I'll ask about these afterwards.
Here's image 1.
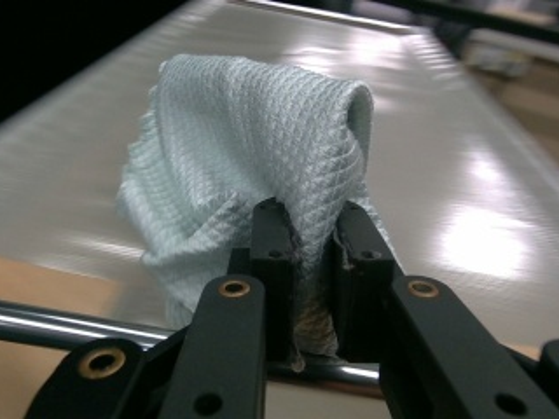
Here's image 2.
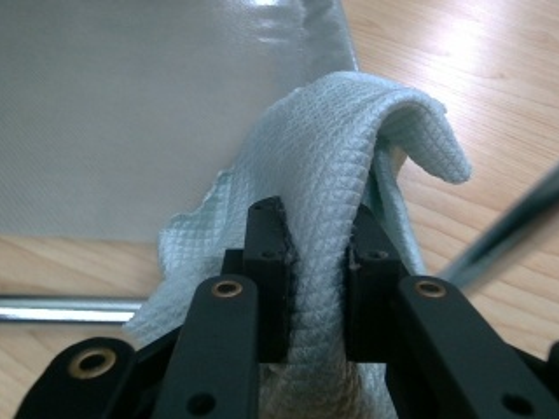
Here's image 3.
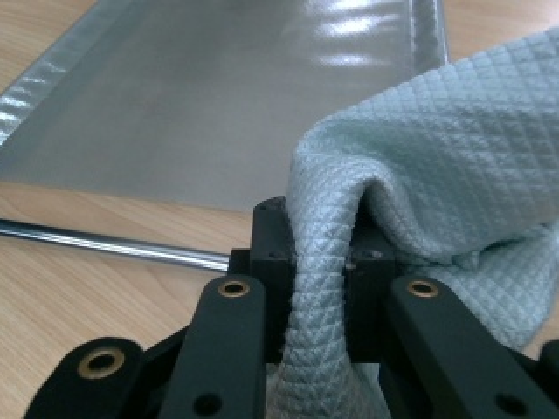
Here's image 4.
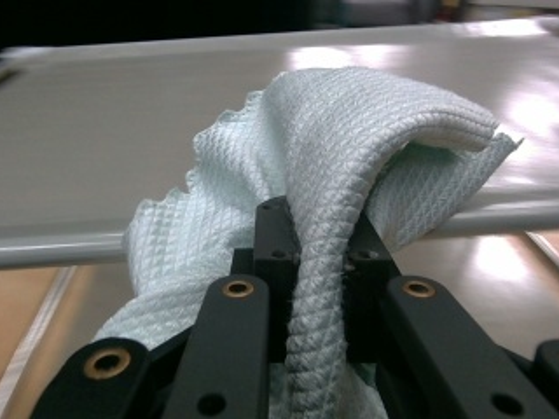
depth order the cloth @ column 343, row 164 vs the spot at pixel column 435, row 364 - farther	cloth @ column 343, row 164
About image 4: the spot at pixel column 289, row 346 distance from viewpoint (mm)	80
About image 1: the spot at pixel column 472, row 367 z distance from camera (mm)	53
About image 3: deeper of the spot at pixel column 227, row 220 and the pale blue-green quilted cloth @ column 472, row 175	spot at pixel column 227, row 220
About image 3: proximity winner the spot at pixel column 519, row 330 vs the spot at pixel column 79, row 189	spot at pixel column 519, row 330
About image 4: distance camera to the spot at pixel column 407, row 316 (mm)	65
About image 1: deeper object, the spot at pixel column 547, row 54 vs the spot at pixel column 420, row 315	spot at pixel column 547, row 54
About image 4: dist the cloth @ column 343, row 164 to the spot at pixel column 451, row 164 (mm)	50
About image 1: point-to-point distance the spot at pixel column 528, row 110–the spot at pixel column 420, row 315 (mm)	1623
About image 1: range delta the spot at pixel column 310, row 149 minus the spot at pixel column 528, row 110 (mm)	-1289
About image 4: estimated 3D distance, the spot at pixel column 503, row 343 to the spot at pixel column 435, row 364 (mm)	306
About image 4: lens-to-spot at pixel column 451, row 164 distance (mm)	117
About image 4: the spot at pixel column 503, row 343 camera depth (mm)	303
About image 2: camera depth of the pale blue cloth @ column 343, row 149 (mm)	88
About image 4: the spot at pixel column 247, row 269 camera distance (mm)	87
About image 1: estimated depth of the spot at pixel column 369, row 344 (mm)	78
